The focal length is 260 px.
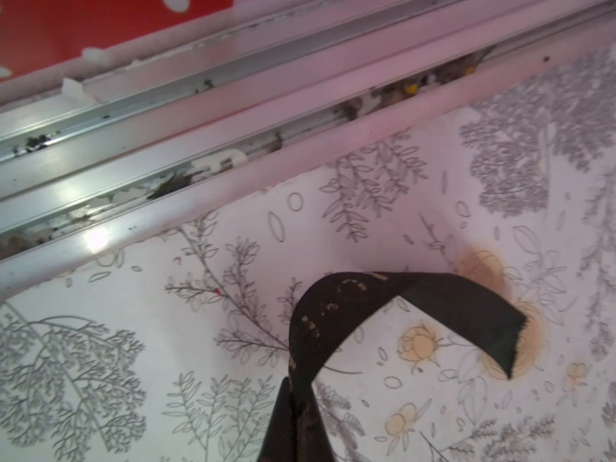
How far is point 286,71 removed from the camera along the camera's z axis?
4.92 inches

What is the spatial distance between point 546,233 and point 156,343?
18.4 cm

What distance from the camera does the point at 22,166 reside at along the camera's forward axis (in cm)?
10.2

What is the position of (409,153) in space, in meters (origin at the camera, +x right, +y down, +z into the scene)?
(0.042, -0.030, 0.111)

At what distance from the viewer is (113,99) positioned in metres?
0.114

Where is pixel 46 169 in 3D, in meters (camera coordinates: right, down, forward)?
(-0.109, -0.024, 0.104)

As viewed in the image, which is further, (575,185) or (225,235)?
(575,185)

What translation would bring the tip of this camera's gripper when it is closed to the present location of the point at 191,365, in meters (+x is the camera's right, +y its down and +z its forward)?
(-0.041, -0.005, 0.006)

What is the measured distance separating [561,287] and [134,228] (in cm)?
20.5

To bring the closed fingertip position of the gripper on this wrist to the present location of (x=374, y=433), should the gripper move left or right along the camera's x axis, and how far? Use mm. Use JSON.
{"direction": "right", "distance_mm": 37}

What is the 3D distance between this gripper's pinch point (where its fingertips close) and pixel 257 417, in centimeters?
3.0

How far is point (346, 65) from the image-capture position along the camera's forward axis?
12.8 centimetres

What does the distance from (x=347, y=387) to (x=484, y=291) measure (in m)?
0.077

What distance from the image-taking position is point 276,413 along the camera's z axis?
74mm

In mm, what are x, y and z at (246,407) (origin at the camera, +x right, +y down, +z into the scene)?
(-26, 70, 105)

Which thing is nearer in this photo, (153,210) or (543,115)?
(153,210)

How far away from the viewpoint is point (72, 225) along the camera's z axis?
0.097 m

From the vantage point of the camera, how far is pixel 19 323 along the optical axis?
8.3 cm

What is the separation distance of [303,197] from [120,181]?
0.073 metres

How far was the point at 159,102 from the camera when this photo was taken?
0.119 m

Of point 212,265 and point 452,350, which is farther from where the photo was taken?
point 452,350

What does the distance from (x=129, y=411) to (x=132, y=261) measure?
5.5 centimetres

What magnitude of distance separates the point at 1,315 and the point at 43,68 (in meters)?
0.094

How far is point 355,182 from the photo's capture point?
0.350 feet

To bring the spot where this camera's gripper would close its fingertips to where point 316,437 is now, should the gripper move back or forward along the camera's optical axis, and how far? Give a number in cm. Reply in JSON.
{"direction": "back", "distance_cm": 2.7}
